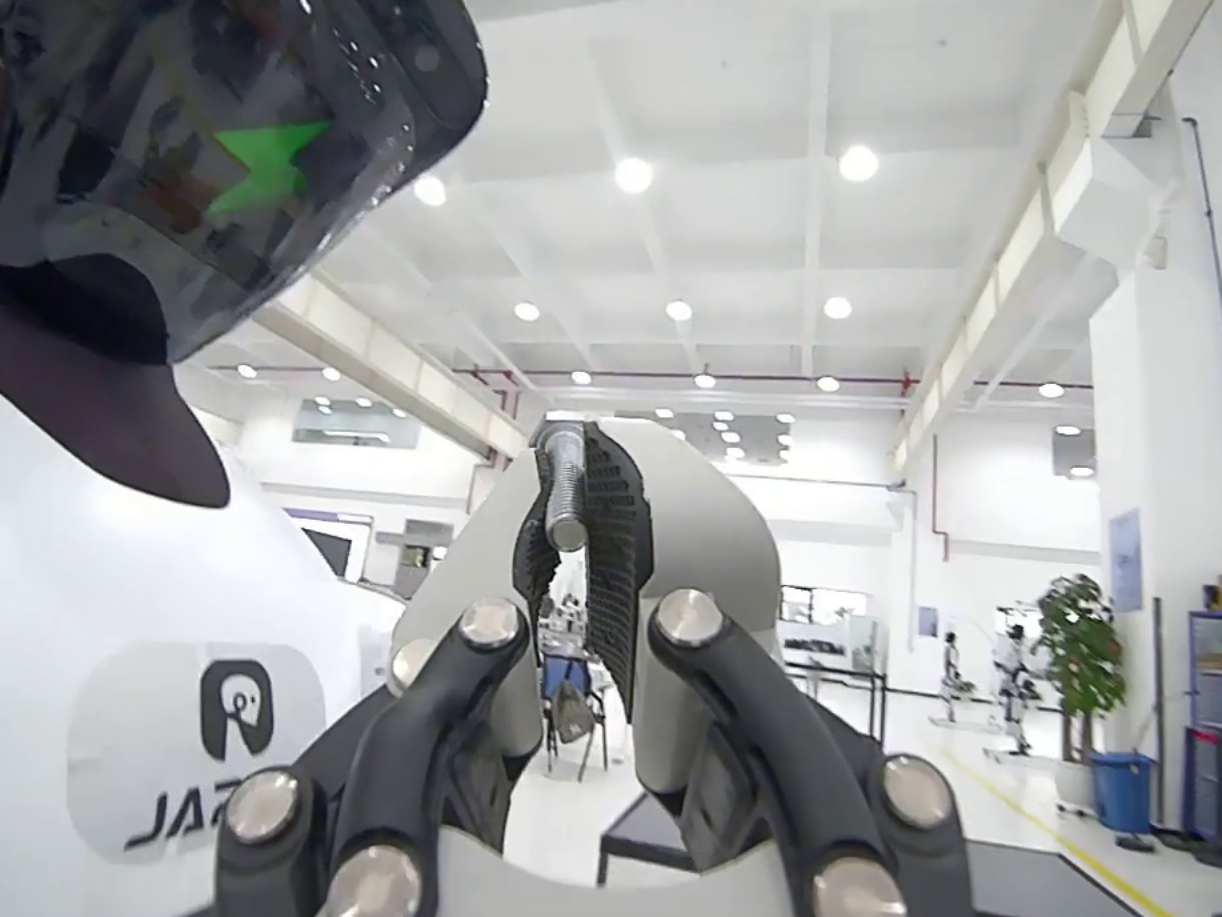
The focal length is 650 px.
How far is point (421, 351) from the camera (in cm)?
841.3
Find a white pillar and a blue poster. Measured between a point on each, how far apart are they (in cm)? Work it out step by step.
White pillar: pixel (1210, 423), depth ~ 462.0 cm
Blue poster: pixel (1121, 531), depth ~ 501.1 cm
Gap across the image ~ 95.6 cm
Depth gap = 501.1 - 462.0 = 39.1 cm
Total distance = sqrt(gap across the image**2 + depth gap**2) = sqrt(95.6**2 + 39.1**2) = 103.3 cm
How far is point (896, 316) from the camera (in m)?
7.585
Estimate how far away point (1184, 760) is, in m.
4.130
